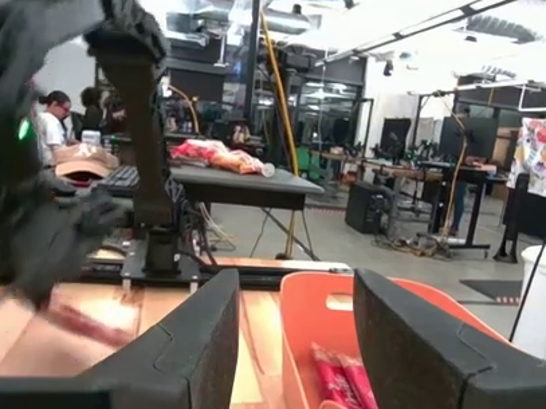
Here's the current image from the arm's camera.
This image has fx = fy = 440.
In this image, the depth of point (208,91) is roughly 4541 millimetres.
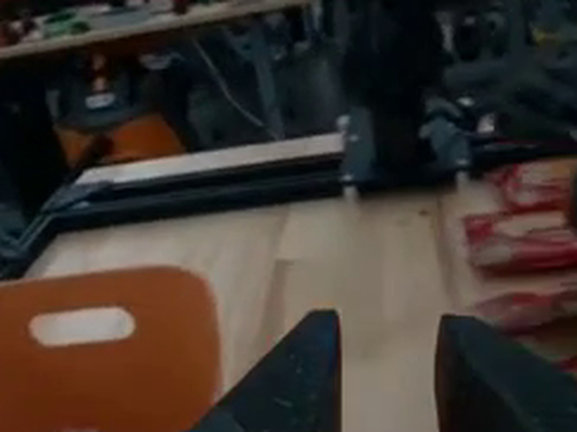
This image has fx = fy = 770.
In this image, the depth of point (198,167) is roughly 869 millimetres.
